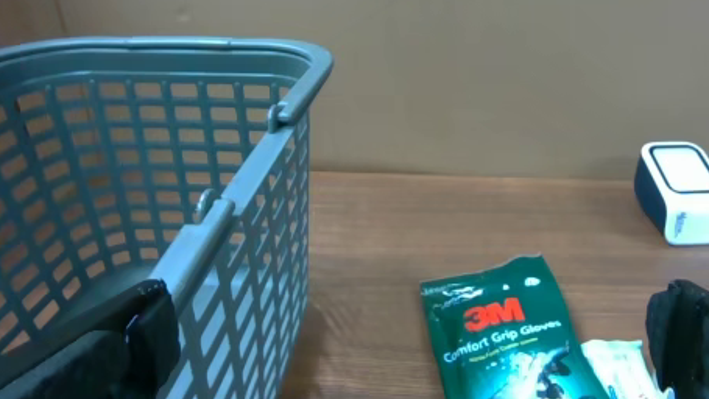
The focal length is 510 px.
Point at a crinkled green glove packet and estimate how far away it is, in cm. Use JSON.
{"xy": [507, 351], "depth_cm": 44.6}
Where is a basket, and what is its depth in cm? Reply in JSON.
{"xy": [92, 134], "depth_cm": 51.0}
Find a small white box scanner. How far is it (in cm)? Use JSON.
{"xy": [680, 189], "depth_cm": 62.9}
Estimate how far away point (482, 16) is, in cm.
68.4
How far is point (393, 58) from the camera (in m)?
0.72
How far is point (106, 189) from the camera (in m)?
0.52
